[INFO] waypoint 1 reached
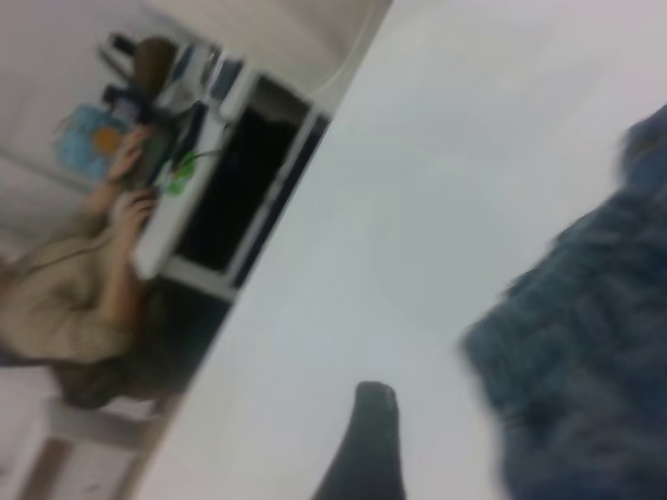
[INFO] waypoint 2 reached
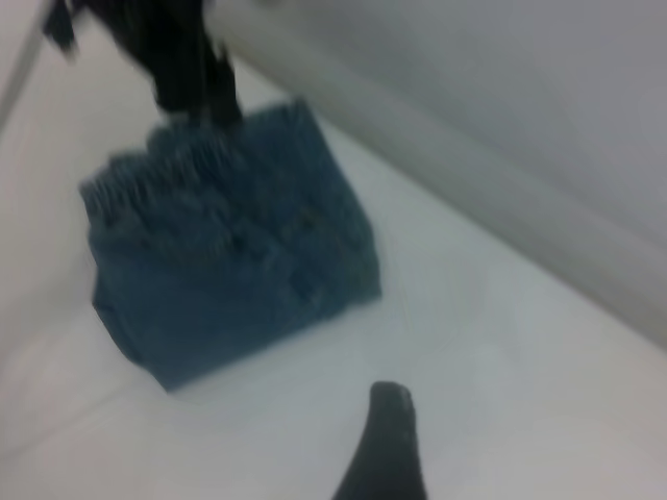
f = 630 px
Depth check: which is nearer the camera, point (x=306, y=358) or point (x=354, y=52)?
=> point (x=306, y=358)
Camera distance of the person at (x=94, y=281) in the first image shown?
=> 1.76 m
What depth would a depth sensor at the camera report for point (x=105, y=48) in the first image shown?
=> 2.46 m
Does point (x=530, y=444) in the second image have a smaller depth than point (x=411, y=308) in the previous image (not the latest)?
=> nope
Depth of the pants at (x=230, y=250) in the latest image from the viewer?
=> 0.65 m
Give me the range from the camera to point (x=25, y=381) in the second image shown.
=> 0.61 m
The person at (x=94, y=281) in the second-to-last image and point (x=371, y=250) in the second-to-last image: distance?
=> 1.45 m
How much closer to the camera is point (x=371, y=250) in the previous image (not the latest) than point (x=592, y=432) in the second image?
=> 0.13 m
